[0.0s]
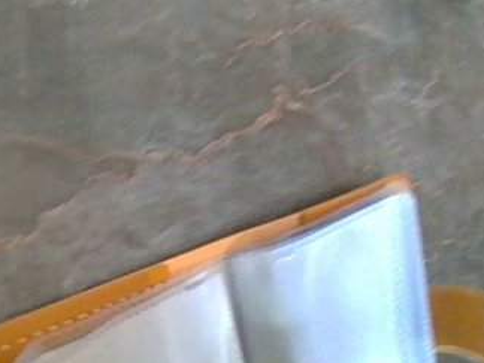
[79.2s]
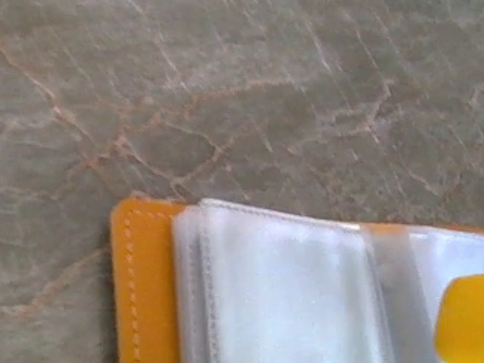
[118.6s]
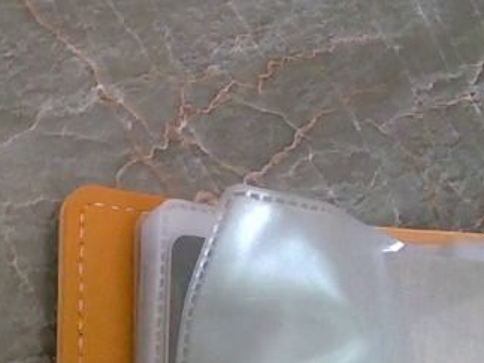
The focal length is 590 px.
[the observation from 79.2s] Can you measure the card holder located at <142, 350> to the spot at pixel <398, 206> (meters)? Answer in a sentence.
The estimated distance from the spot at pixel <398, 206> to the card holder located at <142, 350> is 0.100 m.
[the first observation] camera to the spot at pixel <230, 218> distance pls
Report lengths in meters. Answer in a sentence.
Looking through the camera, the spot at pixel <230, 218> is about 0.136 m away.
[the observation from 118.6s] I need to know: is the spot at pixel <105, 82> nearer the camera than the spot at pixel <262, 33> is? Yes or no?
yes
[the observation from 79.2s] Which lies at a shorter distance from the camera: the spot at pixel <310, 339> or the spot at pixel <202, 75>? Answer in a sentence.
Comparing the spot at pixel <310, 339> with the spot at pixel <202, 75>, the nearer to the camera is the spot at pixel <310, 339>.
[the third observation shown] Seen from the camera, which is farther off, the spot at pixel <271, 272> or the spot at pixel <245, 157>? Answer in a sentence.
Depth comparison of the spot at pixel <271, 272> and the spot at pixel <245, 157>: the farther is the spot at pixel <245, 157>.
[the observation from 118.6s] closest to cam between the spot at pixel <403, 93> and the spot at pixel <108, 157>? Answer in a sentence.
Between the spot at pixel <403, 93> and the spot at pixel <108, 157>, the one that comes first in depth is the spot at pixel <108, 157>.
